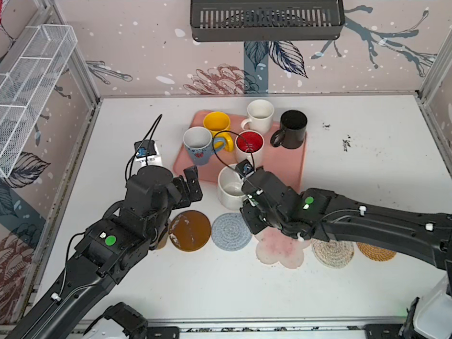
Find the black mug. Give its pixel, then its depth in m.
(291, 133), 1.043 m
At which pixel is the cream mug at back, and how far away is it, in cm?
(260, 112), 109.7 cm
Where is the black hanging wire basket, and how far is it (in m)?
(217, 16), 0.963 m
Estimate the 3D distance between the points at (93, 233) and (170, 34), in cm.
73.2
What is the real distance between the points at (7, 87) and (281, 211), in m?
0.664
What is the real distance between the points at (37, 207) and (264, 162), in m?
0.647
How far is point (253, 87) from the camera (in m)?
1.258
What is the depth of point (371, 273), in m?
0.856
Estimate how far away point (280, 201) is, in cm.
61.9
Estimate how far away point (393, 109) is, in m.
1.191
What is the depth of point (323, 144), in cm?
109.9
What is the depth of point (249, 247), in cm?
89.0
